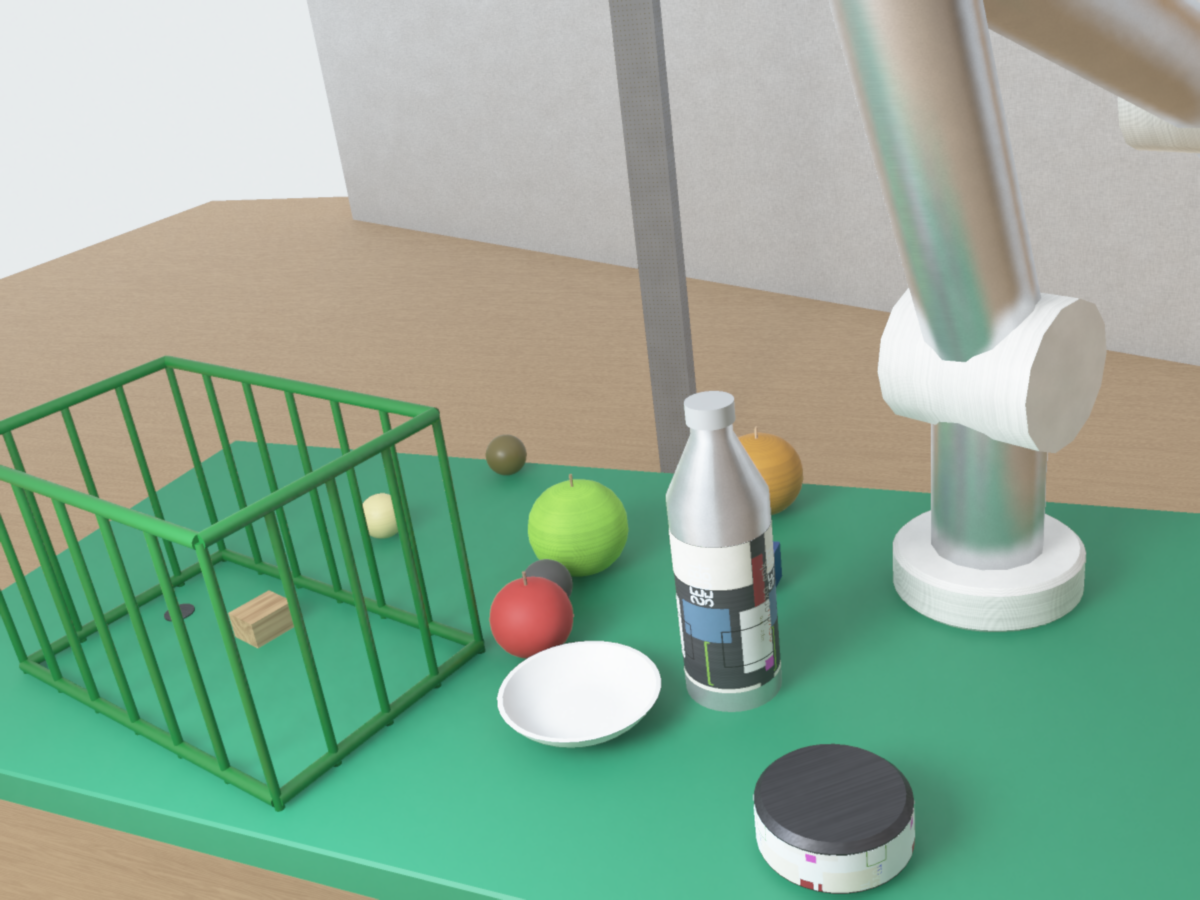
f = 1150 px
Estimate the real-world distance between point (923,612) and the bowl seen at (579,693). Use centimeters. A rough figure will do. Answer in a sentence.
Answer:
They're about 25cm apart.
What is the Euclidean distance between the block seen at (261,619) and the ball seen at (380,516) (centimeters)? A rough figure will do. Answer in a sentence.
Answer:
My estimate is 16cm.
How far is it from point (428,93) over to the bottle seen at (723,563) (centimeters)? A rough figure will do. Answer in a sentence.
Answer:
It comes to 454cm.
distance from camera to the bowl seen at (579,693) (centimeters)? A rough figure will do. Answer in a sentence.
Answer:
I'd estimate 78cm.
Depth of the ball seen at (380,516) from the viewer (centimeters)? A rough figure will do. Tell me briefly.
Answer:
Around 100cm.
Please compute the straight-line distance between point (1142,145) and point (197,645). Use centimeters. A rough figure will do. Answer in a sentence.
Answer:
My estimate is 86cm.
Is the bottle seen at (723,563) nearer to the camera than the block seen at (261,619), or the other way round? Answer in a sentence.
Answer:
The nearer one is the bottle.
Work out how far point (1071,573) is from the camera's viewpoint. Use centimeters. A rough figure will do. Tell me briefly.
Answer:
Somewhere near 79cm.
